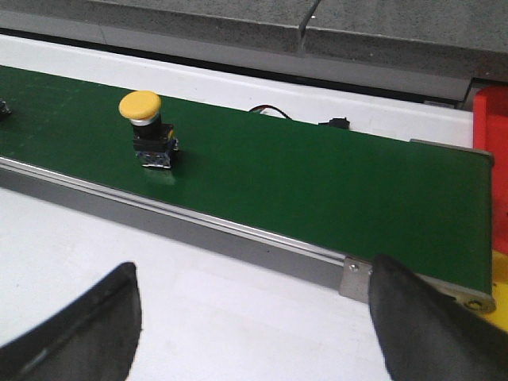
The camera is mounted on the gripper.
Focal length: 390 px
Q: What's the depth of the green belt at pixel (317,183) in this frame?
A: 0.373 meters
Q: how much left or right till im lined up with the green belt
A: right by 0.059 meters
